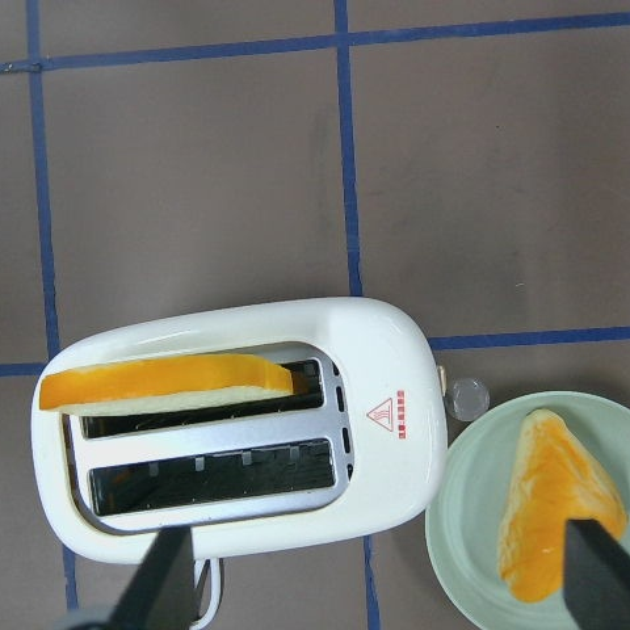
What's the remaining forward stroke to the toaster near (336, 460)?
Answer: 0.157 m.
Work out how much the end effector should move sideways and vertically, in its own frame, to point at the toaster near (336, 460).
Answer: Left by 0.009 m, down by 0.036 m.
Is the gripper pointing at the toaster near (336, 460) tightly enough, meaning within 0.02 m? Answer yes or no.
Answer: no
